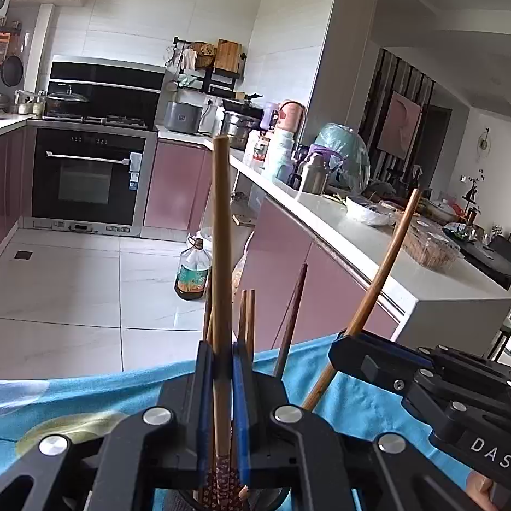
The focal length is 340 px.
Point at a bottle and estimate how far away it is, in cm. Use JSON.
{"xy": [190, 284], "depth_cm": 184.0}
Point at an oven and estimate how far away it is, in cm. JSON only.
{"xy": [90, 183], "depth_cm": 215.0}
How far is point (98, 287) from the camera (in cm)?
177.3
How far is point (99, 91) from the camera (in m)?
2.183
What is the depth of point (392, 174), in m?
3.457
